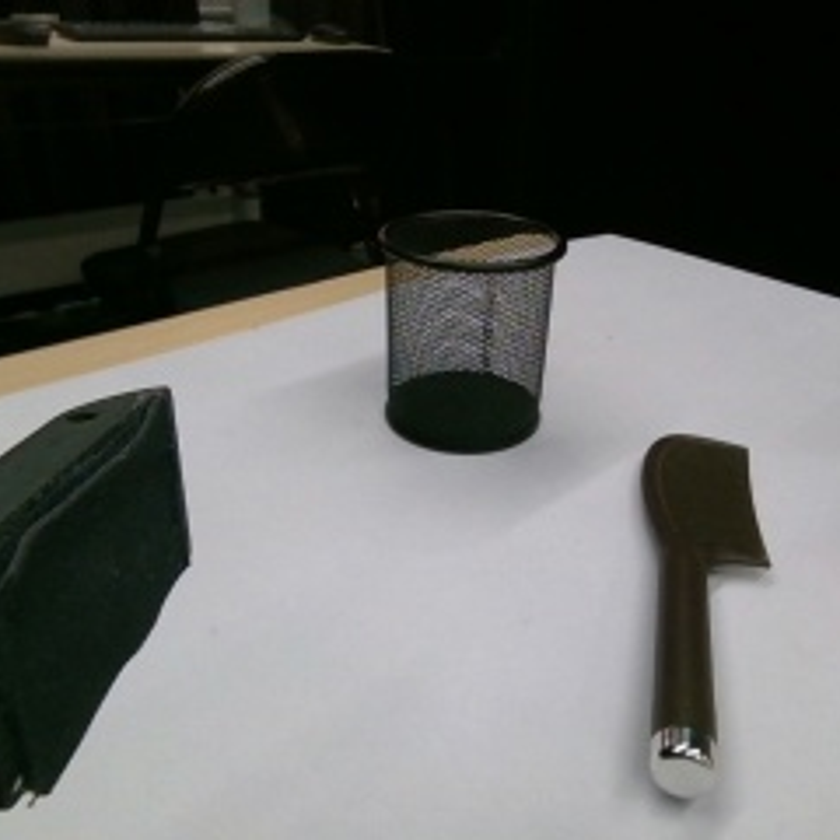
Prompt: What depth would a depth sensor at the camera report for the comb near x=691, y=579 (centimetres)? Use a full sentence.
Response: The comb near x=691, y=579 sits 28.3 cm from the camera.

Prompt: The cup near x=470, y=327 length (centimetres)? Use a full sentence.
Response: The longest visible dimension of the cup near x=470, y=327 is 12.8 cm.

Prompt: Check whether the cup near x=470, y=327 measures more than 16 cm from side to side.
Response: no

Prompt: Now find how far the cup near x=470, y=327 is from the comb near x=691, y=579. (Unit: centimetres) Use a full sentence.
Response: A straight line from the comb near x=691, y=579 to the cup near x=470, y=327 would be 14.6 cm long.

